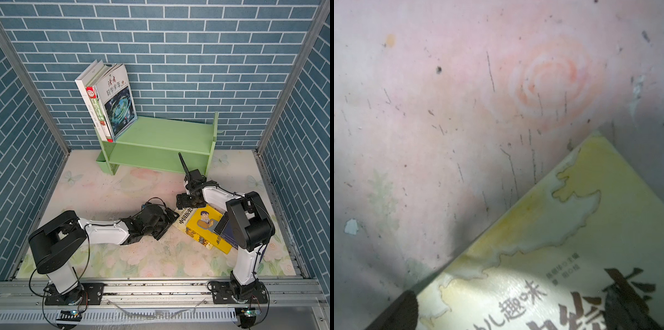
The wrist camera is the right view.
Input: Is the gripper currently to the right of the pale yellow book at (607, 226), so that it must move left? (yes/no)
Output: no
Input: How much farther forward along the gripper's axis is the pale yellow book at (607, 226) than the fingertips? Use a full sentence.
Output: The approach depth from the fingertips to the pale yellow book at (607, 226) is about 1.4 cm.
